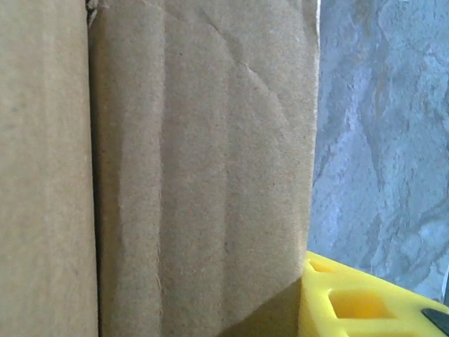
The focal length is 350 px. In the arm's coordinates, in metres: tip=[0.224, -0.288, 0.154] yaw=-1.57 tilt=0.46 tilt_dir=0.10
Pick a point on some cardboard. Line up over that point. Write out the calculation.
Cardboard: at (204, 30)
Going straight down, the gripper lands at: (194, 275)
Offset right in the picture ≈ 0.003 m
Offset up in the picture ≈ 0.055 m
Picture right, in the arm's axes = (cos(yaw), sin(yaw)) = (cos(-1.57), sin(-1.57)) = (0.001, -1.000)
Picture up, in the arm's axes = (-sin(yaw), cos(yaw)) = (1.000, 0.001)
Move = offset right × picture right + offset up × picture up = 0.003 × (0.001, -1.000) + 0.055 × (1.000, 0.001) = (0.055, -0.003) m
Goal = tip + move = (0.224, -0.288) + (0.055, -0.003) = (0.279, -0.291) m
Distance to move = √(0.055² + (-0.003)²) = 0.055 m
Lined up before the move (within 0.02 m)? 0.055 ≥ 0.02, so no
